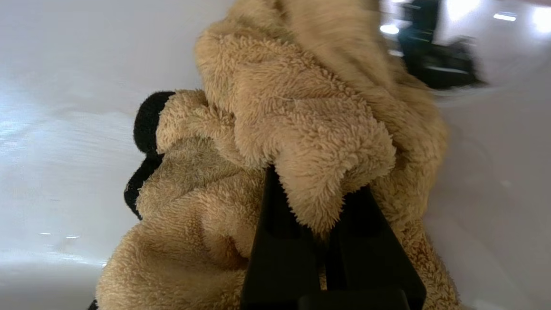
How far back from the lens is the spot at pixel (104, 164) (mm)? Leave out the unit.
154
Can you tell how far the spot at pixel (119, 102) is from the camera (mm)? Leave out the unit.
151
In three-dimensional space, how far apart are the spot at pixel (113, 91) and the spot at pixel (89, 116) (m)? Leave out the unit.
0.017
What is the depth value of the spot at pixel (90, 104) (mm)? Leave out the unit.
151
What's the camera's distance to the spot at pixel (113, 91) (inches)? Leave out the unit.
5.9
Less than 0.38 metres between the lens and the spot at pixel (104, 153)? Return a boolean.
true
